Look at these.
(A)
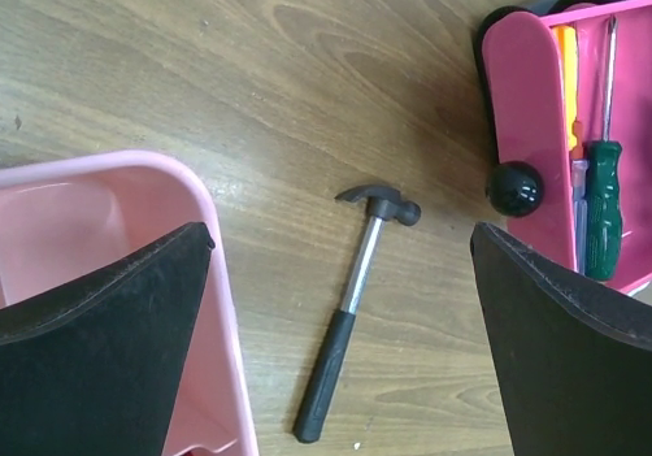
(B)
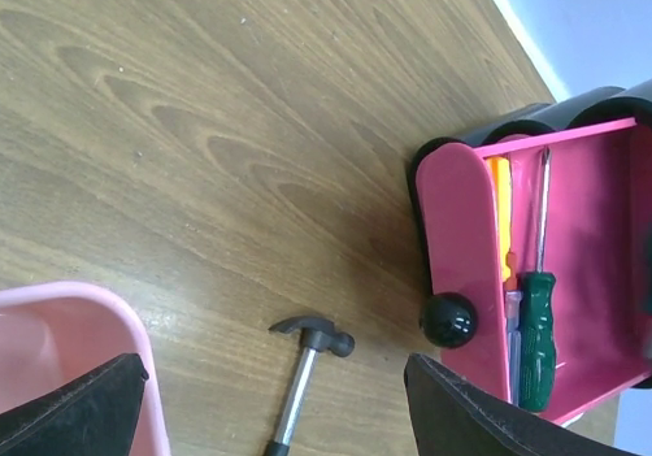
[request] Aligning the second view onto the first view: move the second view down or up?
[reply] up
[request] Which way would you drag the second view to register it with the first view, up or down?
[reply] up
